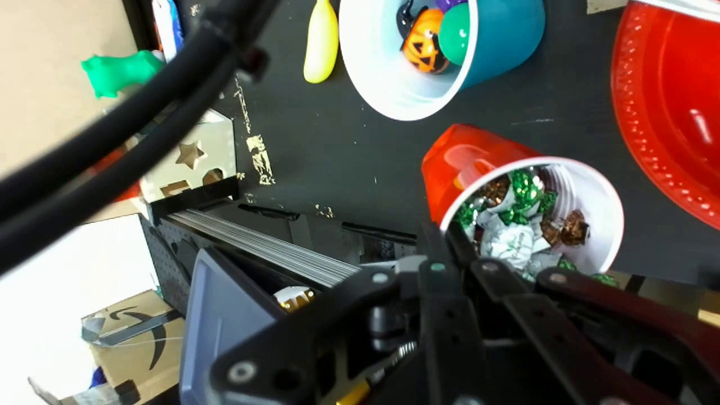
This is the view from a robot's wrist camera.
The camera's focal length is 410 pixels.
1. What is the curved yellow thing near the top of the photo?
It looks like a banana, possibly a toy one.
2. Does the pumpkin @ <423, 50> sit beyond the 60 cm mark from the camera? Answer yes or no.
No
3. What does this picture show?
It shows a view from above of a dark, worn tabletop with two tipped-over cups holding small items, a red plate and part of a black mechanical gripper.
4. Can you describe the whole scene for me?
A black gripper reaches over a dark, scuffed surface where a red cup full of crumpled shiny wrappers and a blue cup of small toys lie on their sides. A yellow banana-shaped object and a red plate are nearby. Off to the left are a wooden box with a star-shaped hole, a green toy and a cardboard box.
